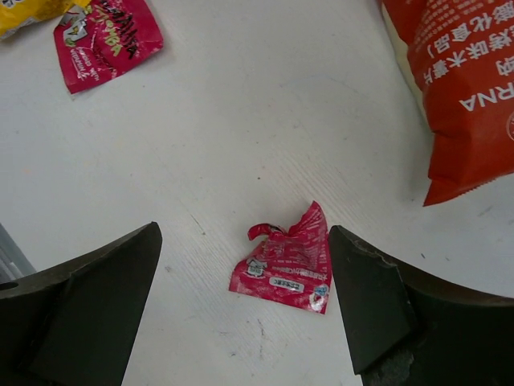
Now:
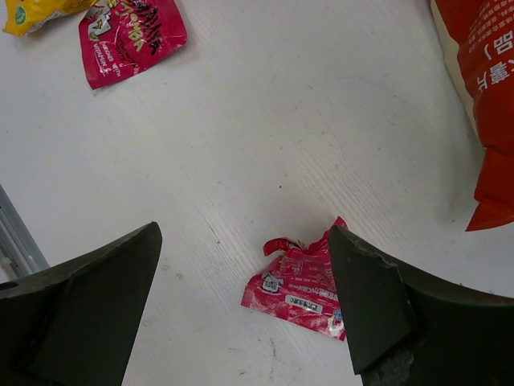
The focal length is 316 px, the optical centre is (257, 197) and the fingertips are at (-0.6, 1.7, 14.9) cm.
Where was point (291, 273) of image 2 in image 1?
[273, 256]
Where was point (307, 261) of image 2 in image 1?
[288, 243]
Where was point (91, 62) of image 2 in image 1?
[69, 67]
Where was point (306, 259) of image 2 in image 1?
[287, 240]
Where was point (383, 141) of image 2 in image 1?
[348, 132]
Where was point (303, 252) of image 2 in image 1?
[284, 234]
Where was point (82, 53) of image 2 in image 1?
[58, 58]
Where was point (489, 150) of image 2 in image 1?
[437, 135]
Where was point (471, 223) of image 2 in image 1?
[426, 199]
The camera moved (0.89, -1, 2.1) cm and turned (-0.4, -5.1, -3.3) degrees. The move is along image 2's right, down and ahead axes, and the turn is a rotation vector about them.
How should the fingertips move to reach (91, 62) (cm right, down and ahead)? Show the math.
In image 1: (69, 67)
Lens distortion: small
With the camera's turn undone = (69, 67) rotated by (0.4, 5.1, 3.3) degrees = (112, 61)
Shift in x = 112 − 91 = 21 px
Pixels from centre = 112 − 257 = -145 px
Depth = (focal length × move right − pixels from centre × move ahead) / shift = (316 × 0.89 − (-145) × 2.1) / 21 = (281.24 − (-304.5)) / 21 = 585.74 / 21 = 27.9 cm
Right of the camera ≈ -14.8 cm
Down from the camera ≈ -12.1 cm
Offset = (right, down, depth) − fingertips = (-14.8, -12.1, 27.9) − (-0.6, 1.7, 14.9) = (-14.2, -13.8, 13.0) cm
Would the fingertips close on that exact spot? no
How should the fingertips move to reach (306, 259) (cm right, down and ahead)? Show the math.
In image 1: (287, 240)
Lens distortion: small
With the camera's turn undone = (287, 240) rotated by (0.4, 5.1, 3.3) degrees = (313, 241)
Shift in y = 241 − 259 = -18 px
Pixels from centre = 241 − 197 = 44 px
Depth = (focal length × move down − pixels from centre × move ahead) / shift = (316 × (-1) − 44 × 2.1) / (-18) = (-316 − 92.4) / (-18) = -408.4 / (-18) = 22.7 cm
Right of the camera = (x − centre x) × depth / focal length = (306 − 257) × 22.7 / 316 = 3.5 cm
Down from the camera = (y − centre y) × depth / focal length = (259 − 197) × 22.7 / 316 = 4.5 cm
Offset = (right, down, depth) − fingertips = (3.5, 4.5, 22.7) − (-0.6, 1.7, 14.9) = (4.1, 2.8, 7.8) cm
Would the fingertips close on that exact spot? no
